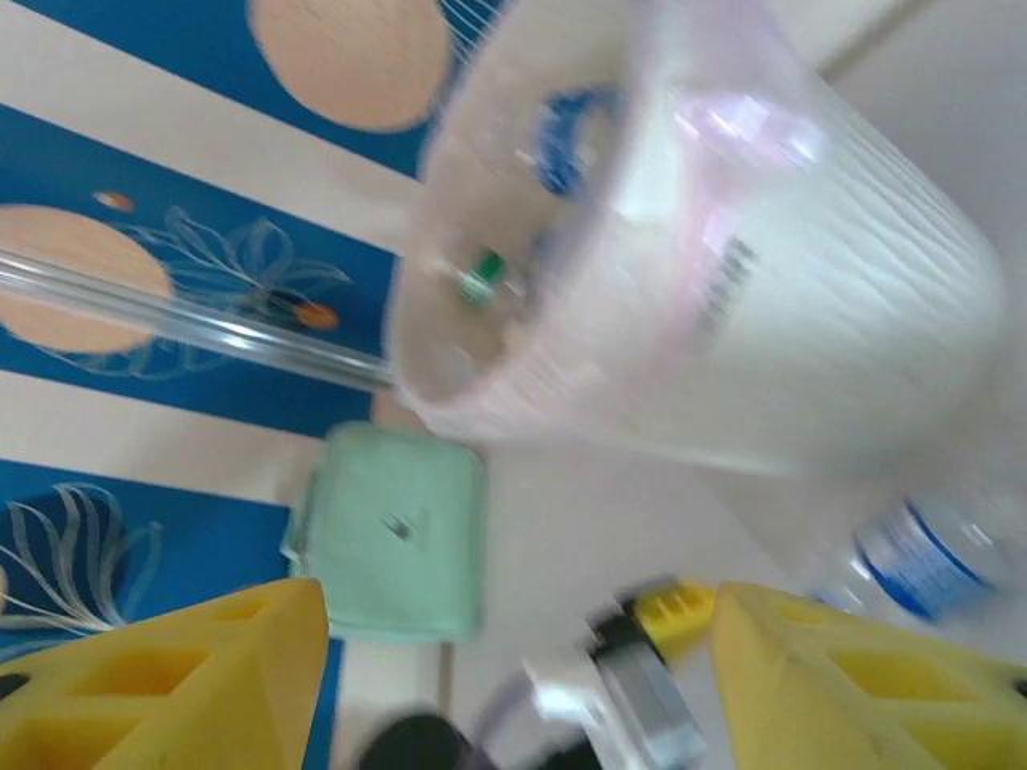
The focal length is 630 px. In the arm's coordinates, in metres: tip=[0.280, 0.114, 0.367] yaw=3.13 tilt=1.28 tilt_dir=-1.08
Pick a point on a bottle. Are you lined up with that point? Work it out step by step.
Bottle: pixel (915, 554)
Where the gripper would land, going straight down: right of the picture
Error right in the picture: about -0.085 m
Error up in the picture: about 0.072 m
Picture right, in the arm's axes = (cos(yaw), sin(yaw)) = (cos(3.13), sin(3.13)) = (-1.000, 0.012)
Picture up, in the arm's axes = (-sin(yaw), cos(yaw)) = (-0.012, -1.000)
Move = error right * picture right + error up * picture up = -0.085 * (-1.000, 0.012) + 0.072 * (-0.012, -1.000) = (0.084, -0.073) m
Target = tip + move = (0.280, 0.114) + (0.084, -0.073) = (0.364, 0.041) m
Length of the move = sqrt(0.084^2 + (-0.073)^2) = 0.111 m
Lined up (within 0.02 m)? 0.111 >= 0.02, so no
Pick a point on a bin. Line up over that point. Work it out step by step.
Bin: pixel (771, 305)
Where the gripper would land, going straight down: right of the picture
Error right in the picture: about -0.043 m
Error up in the picture: about 0.149 m
Picture right, in the arm's axes = (cos(yaw), sin(yaw)) = (cos(3.13), sin(3.13)) = (-1.000, 0.012)
Picture up, in the arm's axes = (-sin(yaw), cos(yaw)) = (-0.012, -1.000)
Move = error right * picture right + error up * picture up = -0.043 * (-1.000, 0.012) + 0.149 * (-0.012, -1.000) = (0.041, -0.150) m
Target = tip + move = (0.280, 0.114) + (0.041, -0.150) = (0.321, -0.036) m
Length of the move = sqrt(0.041^2 + (-0.150)^2) = 0.156 m
Already lined up (within 0.02 m)? 0.156 >= 0.02, so no
